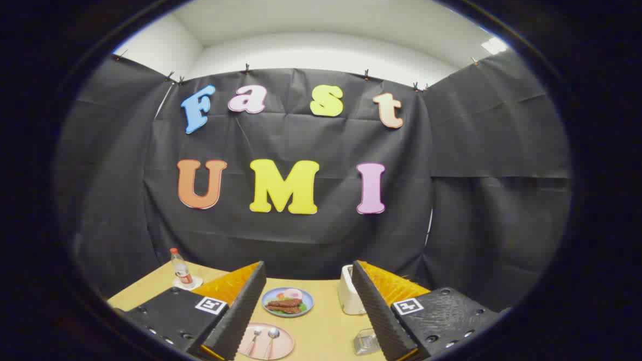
The distance separating the white toaster seen at 350,298 and the bottle seen at 181,269 is roughly 65.2cm.
In camera coordinates, the point at 244,125 has a depth of 85.8cm.
Seen from the camera, the bottle seen at 181,269 lies at a depth of 42.4cm.
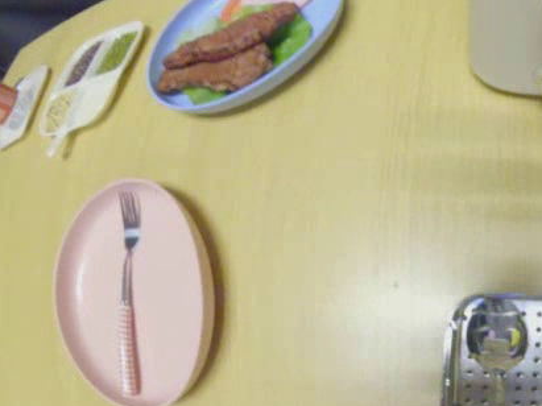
The distance separating the pink plate seen at 174,223 and the point at 467,380 is roughly 26.6cm.
In camera coordinates, the point at 521,100 has a depth of 27.1cm.
Seen from the camera, the pink plate seen at 174,223 lies at a depth of 35.9cm.
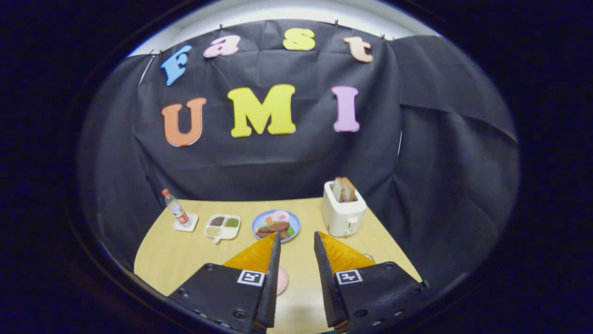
The distance separating the point at 396,185 and the white coaster seen at 192,220 is roughly 126.5cm.
In camera coordinates, the point at 375,179 has a depth of 94.7cm.
Seen from the camera, the white coaster seen at 192,220 lies at a depth of 53.0cm.
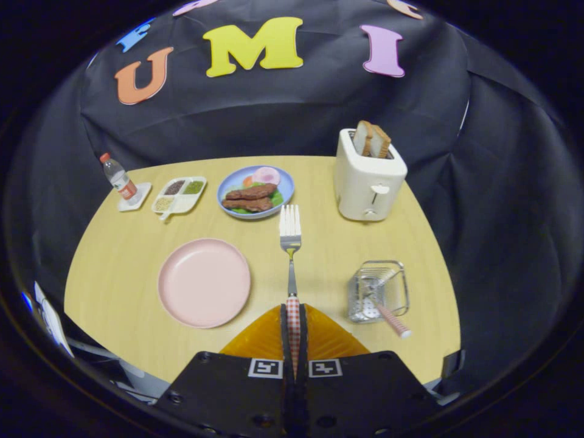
The distance separating the pink-handled spoon seen at 392,319 and the point at 357,165 is roughly 29.7cm.
In camera coordinates, the fork seen at 290,243 has a depth of 18.1cm.
Seen from the camera, the pink-handled spoon seen at 392,319 lies at a depth of 18.3cm.
